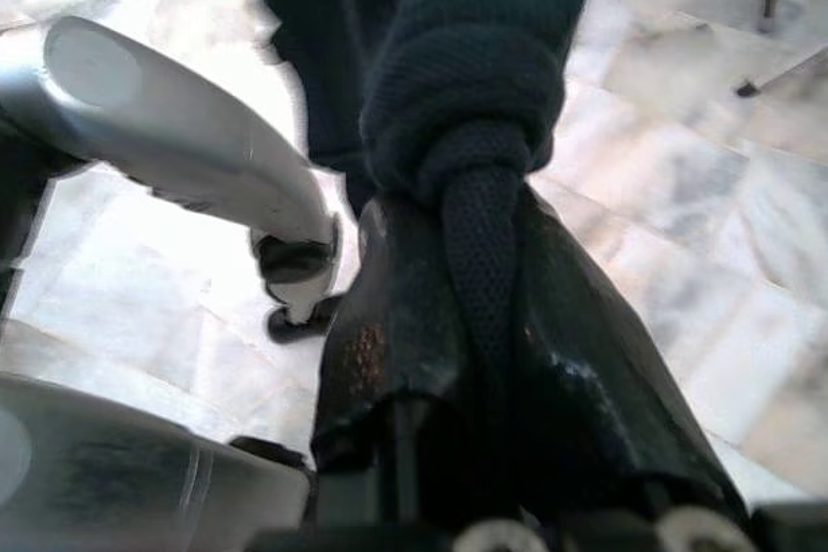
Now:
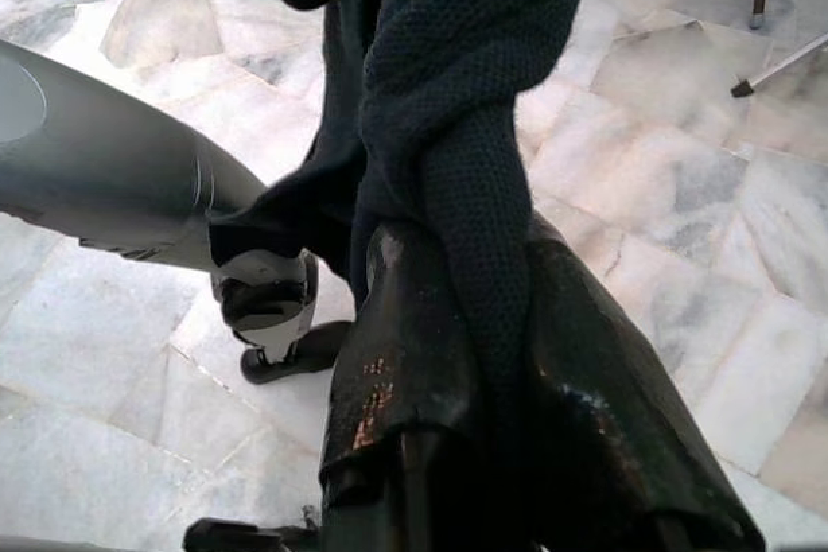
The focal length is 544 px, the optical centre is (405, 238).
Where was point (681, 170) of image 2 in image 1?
[683, 164]
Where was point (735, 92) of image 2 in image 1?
[741, 92]
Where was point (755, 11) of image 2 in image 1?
[766, 15]
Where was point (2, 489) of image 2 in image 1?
hidden
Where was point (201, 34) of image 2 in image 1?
[237, 23]
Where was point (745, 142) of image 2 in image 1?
[746, 140]
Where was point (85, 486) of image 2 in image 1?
hidden
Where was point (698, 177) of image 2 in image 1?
[699, 171]
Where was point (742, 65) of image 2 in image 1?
[749, 66]
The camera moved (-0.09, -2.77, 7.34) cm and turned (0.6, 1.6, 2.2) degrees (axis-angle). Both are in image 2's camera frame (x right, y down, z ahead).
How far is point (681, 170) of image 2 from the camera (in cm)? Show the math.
In image 1: (683, 164)
Lens distortion: small
Without the rotation = (683, 164) rotated by (-0.6, -1.6, -2.2) degrees = (661, 161)
Disparity in x = 661 − 681 = -20 px
Pixels from centre = 661 − 405 = 256 px
Depth = (focal length × move right − pixels from centre × move ahead) ÷ disparity = (544 × (-0.09) − 256 × 7.34) ÷ (-20) = (-48.96 − 1879.04) ÷ (-20) = -1928 ÷ (-20) = 96.4 cm
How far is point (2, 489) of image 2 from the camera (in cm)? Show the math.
In image 1: hidden, so can't triangulate
Depth ≈ 76.3 cm
